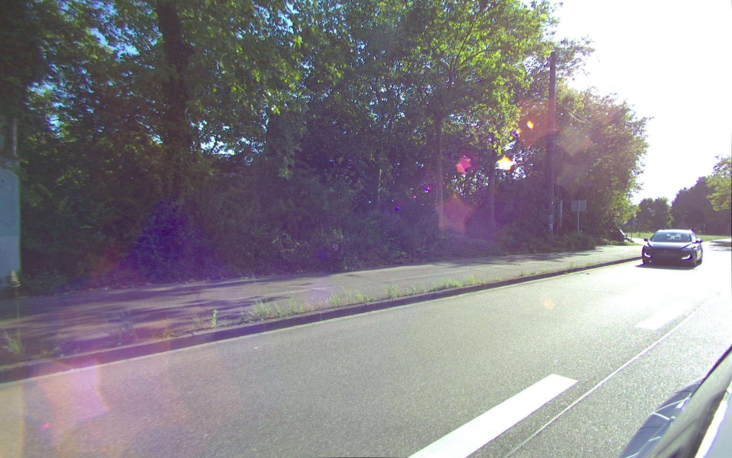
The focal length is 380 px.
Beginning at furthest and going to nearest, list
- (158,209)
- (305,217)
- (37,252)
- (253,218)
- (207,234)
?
(305,217)
(253,218)
(207,234)
(158,209)
(37,252)

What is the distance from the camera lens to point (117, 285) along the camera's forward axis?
7.59 metres

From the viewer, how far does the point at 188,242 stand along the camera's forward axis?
922 centimetres

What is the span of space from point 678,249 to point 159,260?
18.9 metres

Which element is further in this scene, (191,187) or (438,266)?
(438,266)

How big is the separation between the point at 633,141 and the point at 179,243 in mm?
38389

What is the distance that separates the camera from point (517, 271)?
11.3 m

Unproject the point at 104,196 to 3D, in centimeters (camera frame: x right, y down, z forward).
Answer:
(-563, -59, 829)

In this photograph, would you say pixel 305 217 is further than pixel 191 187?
Yes

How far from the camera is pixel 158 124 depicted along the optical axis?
8391 millimetres

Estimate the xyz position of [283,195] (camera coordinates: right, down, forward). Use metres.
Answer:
(-2.41, -0.88, 11.78)

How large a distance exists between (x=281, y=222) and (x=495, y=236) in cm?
1205

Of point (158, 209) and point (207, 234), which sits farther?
point (207, 234)

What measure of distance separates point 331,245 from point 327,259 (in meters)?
0.42

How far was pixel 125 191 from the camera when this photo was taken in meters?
9.20

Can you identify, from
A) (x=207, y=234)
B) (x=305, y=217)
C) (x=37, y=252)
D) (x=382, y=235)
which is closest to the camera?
(x=37, y=252)

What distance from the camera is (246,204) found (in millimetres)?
11127

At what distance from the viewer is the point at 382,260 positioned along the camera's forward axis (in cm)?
1239

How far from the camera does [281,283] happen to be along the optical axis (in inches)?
332

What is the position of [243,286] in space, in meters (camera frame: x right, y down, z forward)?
(-2.47, 1.24, 7.89)

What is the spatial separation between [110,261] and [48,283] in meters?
1.38

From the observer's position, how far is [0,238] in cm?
671

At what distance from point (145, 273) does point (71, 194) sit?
2.08m
